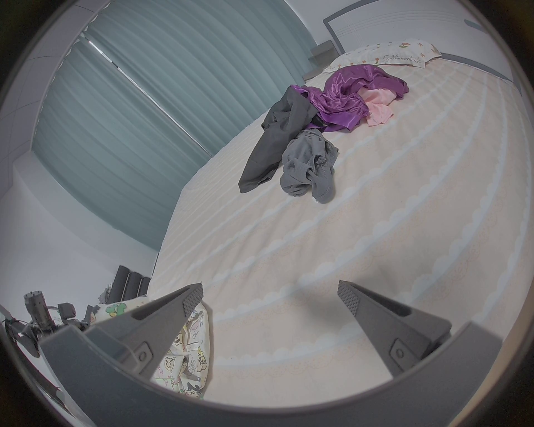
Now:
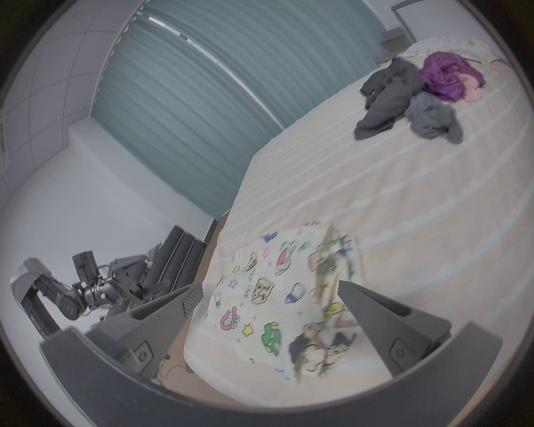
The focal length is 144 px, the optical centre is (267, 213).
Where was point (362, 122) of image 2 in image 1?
[244, 175]
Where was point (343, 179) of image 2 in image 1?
[218, 244]
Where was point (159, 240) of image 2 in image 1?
[107, 284]
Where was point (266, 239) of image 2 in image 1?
hidden
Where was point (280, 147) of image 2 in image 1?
[199, 183]
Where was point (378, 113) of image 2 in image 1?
[255, 165]
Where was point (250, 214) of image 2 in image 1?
[167, 266]
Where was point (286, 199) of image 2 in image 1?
[185, 257]
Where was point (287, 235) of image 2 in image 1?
hidden
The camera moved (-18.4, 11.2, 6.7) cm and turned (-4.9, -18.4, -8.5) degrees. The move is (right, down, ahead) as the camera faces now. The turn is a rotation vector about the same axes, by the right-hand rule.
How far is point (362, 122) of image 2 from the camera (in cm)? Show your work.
Same point in image 1: (244, 175)
Lens distortion: too large to triangulate
Depth ≈ 30.8 cm
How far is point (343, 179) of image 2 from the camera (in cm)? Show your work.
Same point in image 1: (218, 244)
Lens distortion: too large to triangulate
Depth ≈ 29.6 cm
